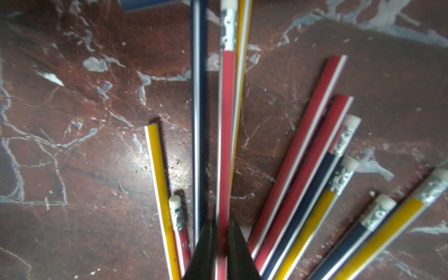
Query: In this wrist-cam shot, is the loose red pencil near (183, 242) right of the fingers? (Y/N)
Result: N
